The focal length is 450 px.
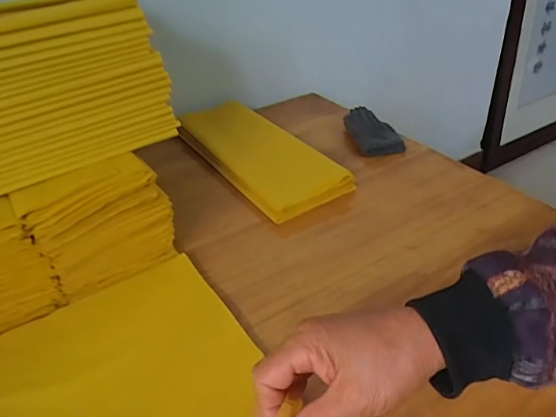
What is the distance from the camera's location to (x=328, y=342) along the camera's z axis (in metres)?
0.265

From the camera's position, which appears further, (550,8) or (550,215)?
(550,8)

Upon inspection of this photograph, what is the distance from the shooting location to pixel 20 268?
16.20 inches

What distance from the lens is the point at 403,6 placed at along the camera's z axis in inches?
40.43

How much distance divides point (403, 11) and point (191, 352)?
95.0 centimetres

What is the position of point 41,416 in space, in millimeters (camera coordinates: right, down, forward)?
(-184, 162, 351)

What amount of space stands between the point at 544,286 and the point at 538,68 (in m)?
1.400

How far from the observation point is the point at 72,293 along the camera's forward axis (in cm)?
45.3

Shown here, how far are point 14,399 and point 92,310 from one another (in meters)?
0.097

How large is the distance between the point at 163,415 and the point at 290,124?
1.765ft

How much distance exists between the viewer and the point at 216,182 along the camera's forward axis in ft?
2.105

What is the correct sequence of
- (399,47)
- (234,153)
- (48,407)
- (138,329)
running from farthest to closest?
(399,47)
(234,153)
(138,329)
(48,407)

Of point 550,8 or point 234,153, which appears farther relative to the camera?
point 550,8

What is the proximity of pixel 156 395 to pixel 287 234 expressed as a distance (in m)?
0.227

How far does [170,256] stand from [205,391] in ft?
0.577

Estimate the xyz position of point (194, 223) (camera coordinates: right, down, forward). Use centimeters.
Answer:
(-10.5, 1.8, 56.5)

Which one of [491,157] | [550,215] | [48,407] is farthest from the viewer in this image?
[491,157]

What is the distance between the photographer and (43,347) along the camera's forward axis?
40.6 centimetres

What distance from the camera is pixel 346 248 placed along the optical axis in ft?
1.641

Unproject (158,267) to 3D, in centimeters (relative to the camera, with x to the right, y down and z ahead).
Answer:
(-12.7, 6.2, 47.9)

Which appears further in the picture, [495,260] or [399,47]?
[399,47]

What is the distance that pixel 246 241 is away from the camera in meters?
0.521

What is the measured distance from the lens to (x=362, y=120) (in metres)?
0.694
